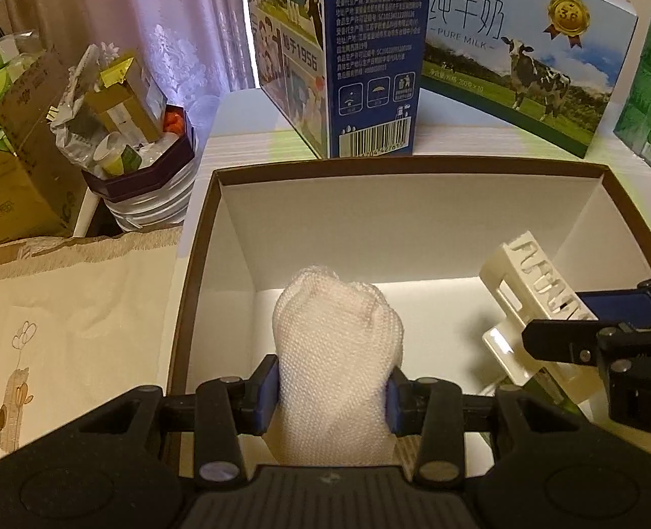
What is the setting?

It is a cluttered indoor room with an open box on a table.

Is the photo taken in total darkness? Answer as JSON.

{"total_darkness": false}

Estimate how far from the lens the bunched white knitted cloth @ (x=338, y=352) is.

12.9 centimetres

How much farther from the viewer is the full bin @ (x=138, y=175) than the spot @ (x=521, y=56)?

39.8 centimetres

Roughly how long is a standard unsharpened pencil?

About 19 cm

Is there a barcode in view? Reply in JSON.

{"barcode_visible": true}

